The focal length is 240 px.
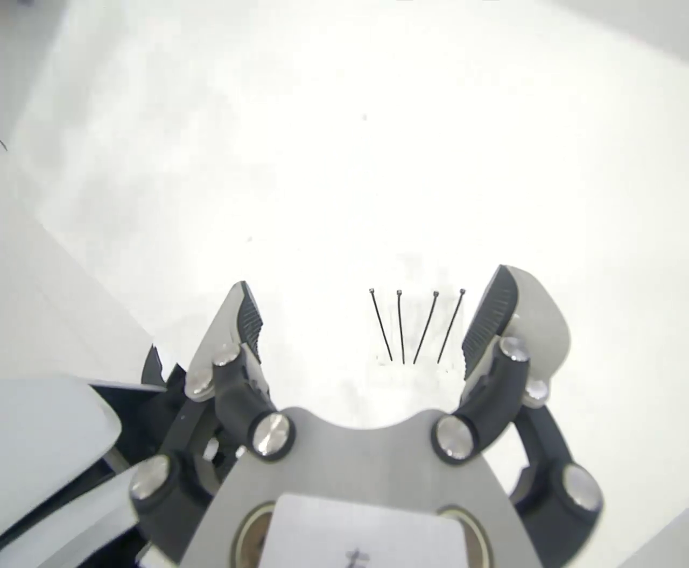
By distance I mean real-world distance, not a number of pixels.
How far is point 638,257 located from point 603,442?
180 mm

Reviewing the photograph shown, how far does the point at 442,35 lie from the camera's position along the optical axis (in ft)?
0.839

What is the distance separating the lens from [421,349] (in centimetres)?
26.9

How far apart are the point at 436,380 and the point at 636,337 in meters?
0.190

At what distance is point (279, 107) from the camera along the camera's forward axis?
0.303 meters

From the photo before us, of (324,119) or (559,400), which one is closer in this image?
(559,400)

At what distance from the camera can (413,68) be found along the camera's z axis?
264 mm

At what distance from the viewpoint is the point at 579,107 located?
0.758 feet

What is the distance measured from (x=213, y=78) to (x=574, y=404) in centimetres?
57.0

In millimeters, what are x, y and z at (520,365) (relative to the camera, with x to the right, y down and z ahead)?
(47, 30, 72)

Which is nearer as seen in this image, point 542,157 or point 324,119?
point 542,157

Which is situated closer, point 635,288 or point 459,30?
point 635,288

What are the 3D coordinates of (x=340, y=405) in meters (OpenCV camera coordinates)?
(-0.030, 0.169, 0.290)

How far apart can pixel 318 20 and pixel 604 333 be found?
1.515ft

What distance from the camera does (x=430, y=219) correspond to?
26.6 centimetres

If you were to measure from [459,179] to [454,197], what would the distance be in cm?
2.0

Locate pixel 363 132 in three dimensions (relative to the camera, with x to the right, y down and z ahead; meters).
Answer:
(-0.002, -0.157, 0.280)

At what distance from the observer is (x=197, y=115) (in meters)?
0.329

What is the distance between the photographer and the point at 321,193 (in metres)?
0.294

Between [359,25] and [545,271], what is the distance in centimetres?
34.1

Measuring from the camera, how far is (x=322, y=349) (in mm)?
295
